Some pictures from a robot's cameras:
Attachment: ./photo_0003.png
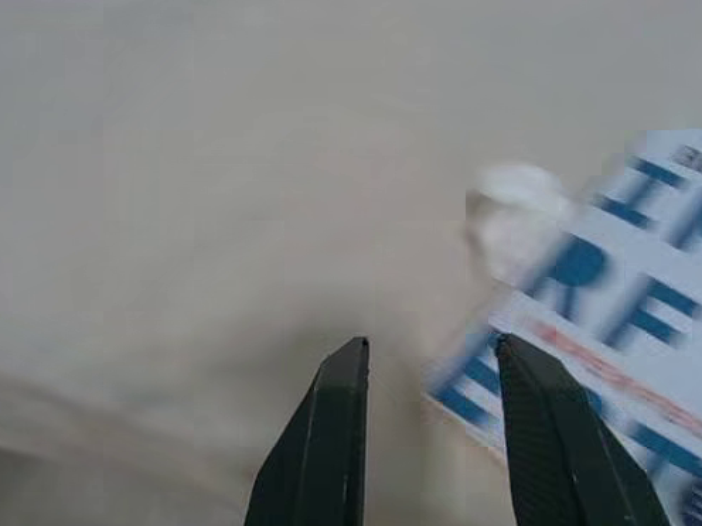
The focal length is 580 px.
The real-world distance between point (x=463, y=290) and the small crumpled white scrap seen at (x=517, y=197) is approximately 5 centimeters.
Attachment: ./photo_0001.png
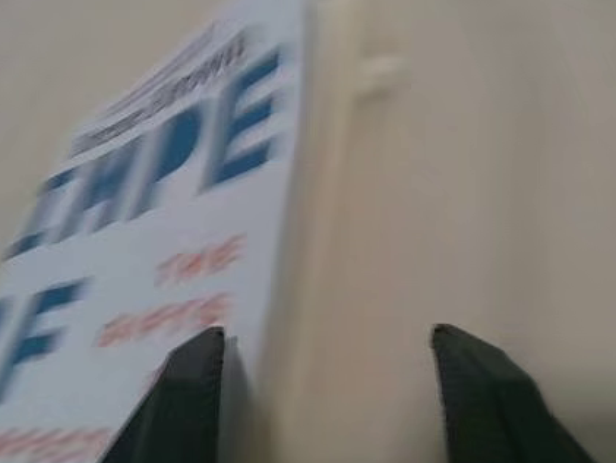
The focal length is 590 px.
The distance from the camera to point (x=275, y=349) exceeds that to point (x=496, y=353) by 3 centimeters.
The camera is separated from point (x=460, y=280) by 12 centimeters.
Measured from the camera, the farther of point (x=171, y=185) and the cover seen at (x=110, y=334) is point (x=171, y=185).
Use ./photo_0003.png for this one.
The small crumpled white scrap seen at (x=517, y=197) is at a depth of 26 centimeters.
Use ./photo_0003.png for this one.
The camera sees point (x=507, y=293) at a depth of 25 centimeters.
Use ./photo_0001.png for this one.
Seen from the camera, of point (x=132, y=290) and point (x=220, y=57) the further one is point (x=220, y=57).
